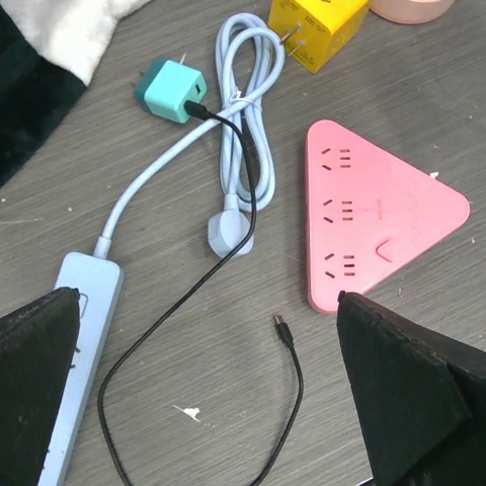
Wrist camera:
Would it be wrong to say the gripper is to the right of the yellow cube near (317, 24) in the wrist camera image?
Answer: Yes
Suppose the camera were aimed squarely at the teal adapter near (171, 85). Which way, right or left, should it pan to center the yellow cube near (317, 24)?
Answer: Right
